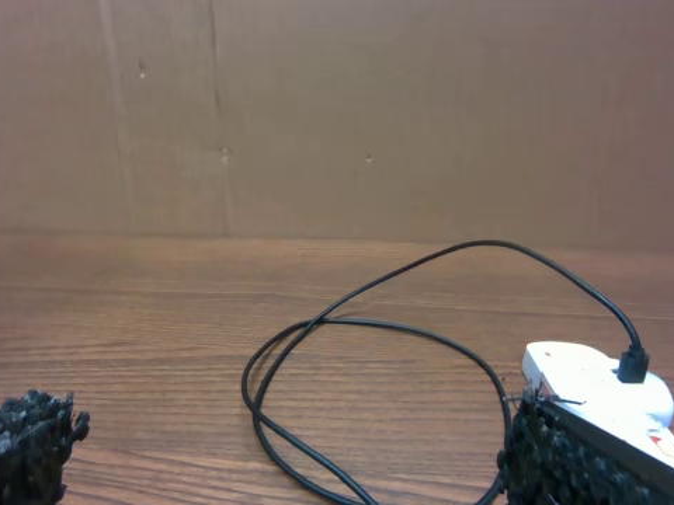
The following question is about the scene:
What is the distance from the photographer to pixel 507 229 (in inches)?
24.90

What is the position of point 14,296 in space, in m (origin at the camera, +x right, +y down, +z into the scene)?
(-0.368, 0.051, 0.485)

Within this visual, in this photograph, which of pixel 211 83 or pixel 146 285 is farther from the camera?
pixel 211 83

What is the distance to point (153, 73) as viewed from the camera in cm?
56.3

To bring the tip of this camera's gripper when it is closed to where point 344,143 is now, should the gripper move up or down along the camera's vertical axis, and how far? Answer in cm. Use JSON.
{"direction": "up", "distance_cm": 17.5}

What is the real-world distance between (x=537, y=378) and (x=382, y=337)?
138 millimetres

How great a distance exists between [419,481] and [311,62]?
1.526ft

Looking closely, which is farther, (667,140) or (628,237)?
(628,237)

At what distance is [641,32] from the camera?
529 mm

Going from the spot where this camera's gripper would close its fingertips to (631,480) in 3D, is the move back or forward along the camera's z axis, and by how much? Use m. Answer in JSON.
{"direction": "back", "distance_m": 0.027}

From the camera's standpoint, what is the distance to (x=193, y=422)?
0.33 metres

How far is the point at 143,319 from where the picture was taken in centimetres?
45.3

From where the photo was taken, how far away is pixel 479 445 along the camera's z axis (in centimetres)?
32.9

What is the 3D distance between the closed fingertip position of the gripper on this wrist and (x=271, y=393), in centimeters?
28.6

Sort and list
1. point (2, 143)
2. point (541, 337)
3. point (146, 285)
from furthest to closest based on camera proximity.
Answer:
1. point (2, 143)
2. point (146, 285)
3. point (541, 337)

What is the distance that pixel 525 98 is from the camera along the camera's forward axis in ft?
1.84

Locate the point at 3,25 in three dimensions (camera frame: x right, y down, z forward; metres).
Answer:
(-0.429, -0.293, 0.541)

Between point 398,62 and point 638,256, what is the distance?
39.2 cm

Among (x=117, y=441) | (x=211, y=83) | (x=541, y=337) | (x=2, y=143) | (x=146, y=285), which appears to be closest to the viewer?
(x=117, y=441)

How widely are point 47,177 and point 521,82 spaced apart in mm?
648

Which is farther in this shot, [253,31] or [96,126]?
[96,126]

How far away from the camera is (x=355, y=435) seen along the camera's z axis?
0.33m

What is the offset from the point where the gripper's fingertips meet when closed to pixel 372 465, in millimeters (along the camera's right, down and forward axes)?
(33, 108, 214)

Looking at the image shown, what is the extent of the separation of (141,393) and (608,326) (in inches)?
17.23

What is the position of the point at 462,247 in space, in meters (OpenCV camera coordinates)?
(0.165, -0.007, 0.625)

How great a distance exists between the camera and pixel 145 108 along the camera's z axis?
1.906 ft

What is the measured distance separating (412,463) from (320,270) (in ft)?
0.93
